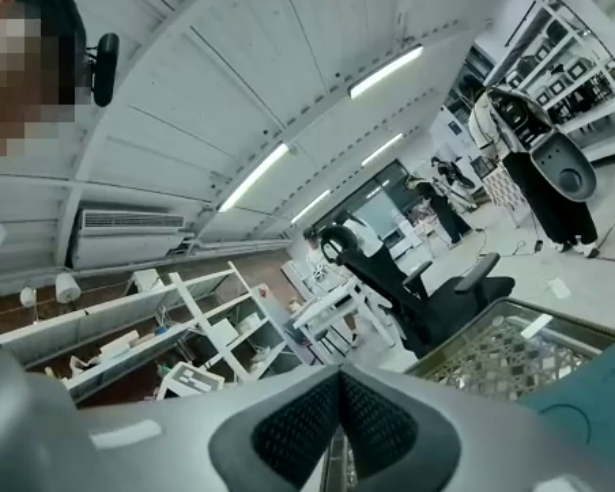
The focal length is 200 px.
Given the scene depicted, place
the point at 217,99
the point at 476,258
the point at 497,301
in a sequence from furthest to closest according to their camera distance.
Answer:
the point at 476,258 > the point at 217,99 > the point at 497,301

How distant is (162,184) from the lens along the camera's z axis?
6.831 ft

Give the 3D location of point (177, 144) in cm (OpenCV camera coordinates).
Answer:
(-129.5, -99.7, 182.7)

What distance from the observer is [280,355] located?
270.2cm

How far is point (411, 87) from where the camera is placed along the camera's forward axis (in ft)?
10.12

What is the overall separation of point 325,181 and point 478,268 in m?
4.16

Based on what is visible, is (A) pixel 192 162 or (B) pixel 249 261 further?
(B) pixel 249 261

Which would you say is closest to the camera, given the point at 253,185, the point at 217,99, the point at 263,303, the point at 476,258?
the point at 217,99

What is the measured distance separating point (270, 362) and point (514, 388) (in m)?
2.42

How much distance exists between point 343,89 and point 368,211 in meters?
2.84

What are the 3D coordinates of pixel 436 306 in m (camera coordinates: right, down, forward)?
(0.698, 0.329, 0.953)

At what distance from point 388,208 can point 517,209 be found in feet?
9.03

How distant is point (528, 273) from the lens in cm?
105.7

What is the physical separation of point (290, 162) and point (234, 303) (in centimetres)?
238.0

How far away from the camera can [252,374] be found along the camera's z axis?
6.748 feet

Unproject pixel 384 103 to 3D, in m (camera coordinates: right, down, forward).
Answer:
(1.308, -2.658, 3.236)

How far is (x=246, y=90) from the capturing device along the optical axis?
1.77 metres

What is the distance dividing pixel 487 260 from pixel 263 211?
411.6 centimetres

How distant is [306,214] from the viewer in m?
4.83

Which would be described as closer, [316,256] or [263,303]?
[316,256]

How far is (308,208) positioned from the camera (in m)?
4.60

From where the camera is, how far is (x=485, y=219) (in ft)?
9.08

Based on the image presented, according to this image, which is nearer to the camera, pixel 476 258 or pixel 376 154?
pixel 476 258
